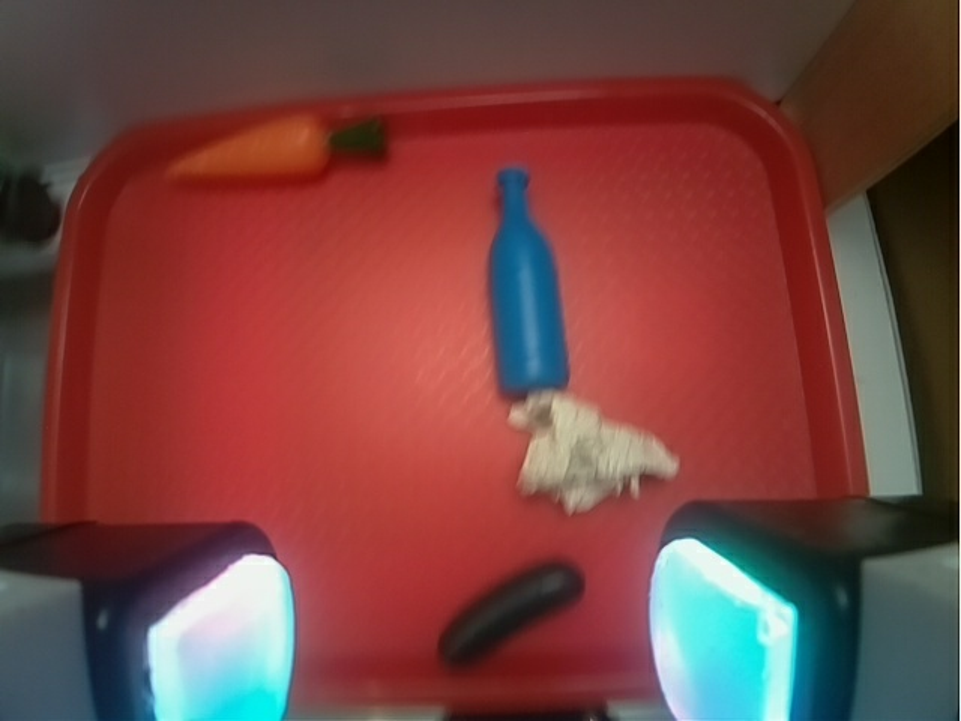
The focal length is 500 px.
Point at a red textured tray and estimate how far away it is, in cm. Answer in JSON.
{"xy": [271, 376], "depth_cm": 26.4}
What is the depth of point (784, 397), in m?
0.247
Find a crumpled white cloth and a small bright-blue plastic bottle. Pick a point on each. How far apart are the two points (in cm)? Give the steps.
Crumpled white cloth: at (584, 449), depth ~ 23.1 cm
Small bright-blue plastic bottle: at (526, 293), depth ~ 24.2 cm
Gap across the image ~ 7.9 cm
Depth gap = 24.2 - 23.1 = 1.1 cm
Distance = sqrt(gap across the image**2 + depth gap**2) = sqrt(7.9**2 + 1.1**2) = 8.0 cm
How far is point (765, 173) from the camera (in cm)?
26.6
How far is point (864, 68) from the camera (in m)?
0.205
